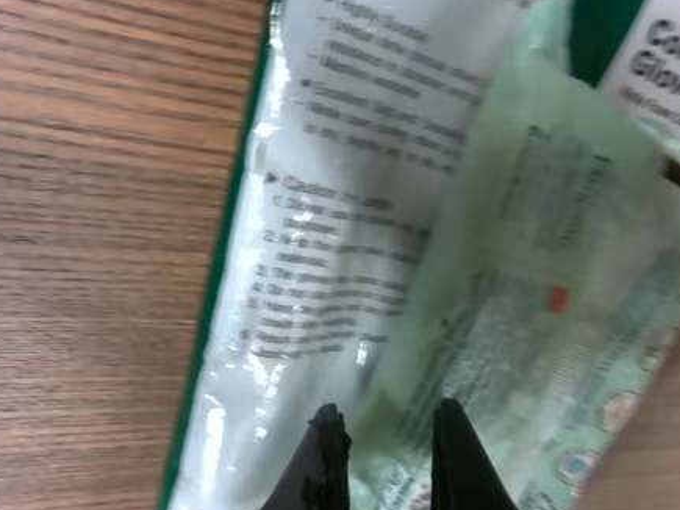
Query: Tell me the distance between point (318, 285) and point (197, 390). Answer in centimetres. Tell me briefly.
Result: ~4.2 centimetres
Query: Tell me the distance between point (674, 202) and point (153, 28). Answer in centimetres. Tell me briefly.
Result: ~11.9 centimetres
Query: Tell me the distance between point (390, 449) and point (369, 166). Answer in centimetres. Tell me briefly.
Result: ~6.6 centimetres
